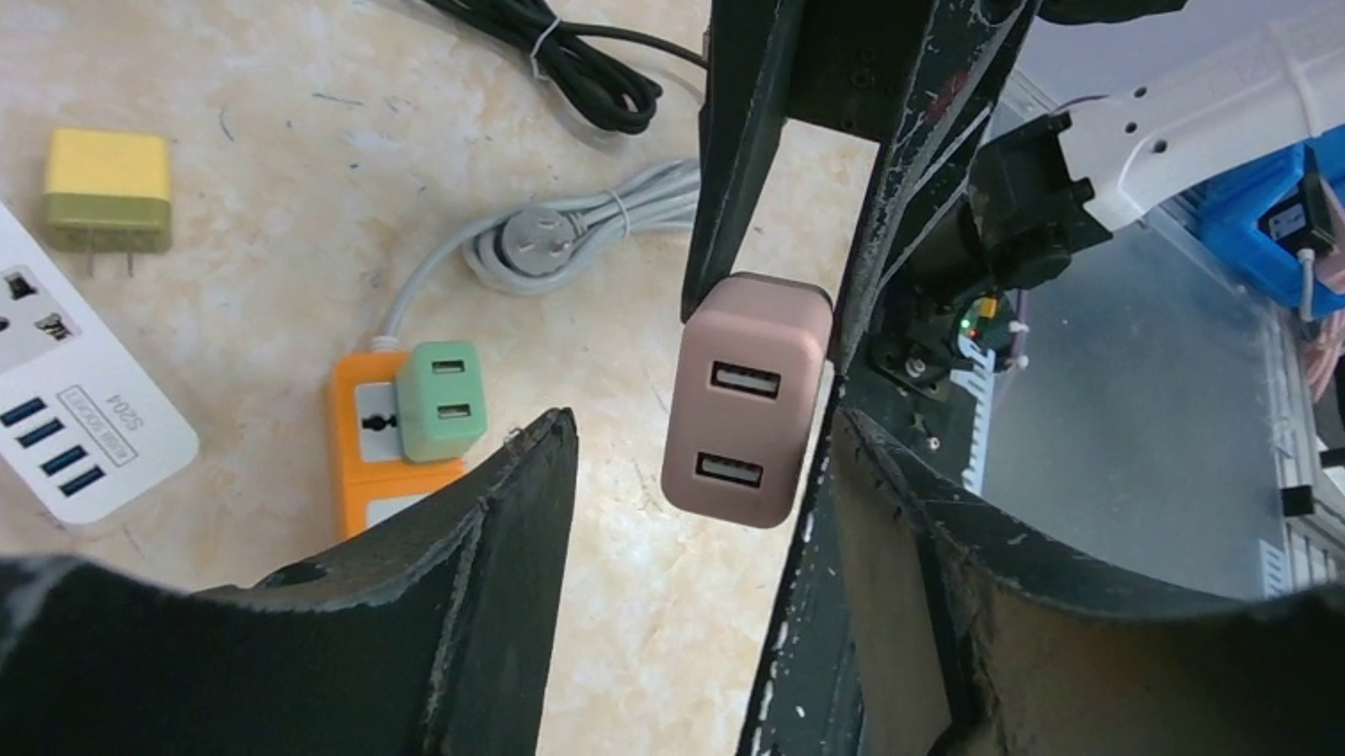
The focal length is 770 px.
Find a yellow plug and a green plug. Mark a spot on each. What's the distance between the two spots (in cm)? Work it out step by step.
Yellow plug: pixel (105, 168), depth ≈ 30.6 cm
Green plug: pixel (442, 399), depth ≈ 29.4 cm
Gap in the image plane ≈ 16.8 cm
Depth gap = 30.6 - 29.4 = 1.2 cm
Total distance = sqrt(gap in the image plane^2 + depth gap^2) = sqrt(16.8^2 + 1.2^2) = 16.8 cm
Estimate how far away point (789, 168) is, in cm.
55.2
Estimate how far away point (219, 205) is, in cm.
34.9
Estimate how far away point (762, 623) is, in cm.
41.7
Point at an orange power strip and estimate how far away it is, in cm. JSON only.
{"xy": [383, 481], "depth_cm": 31.6}
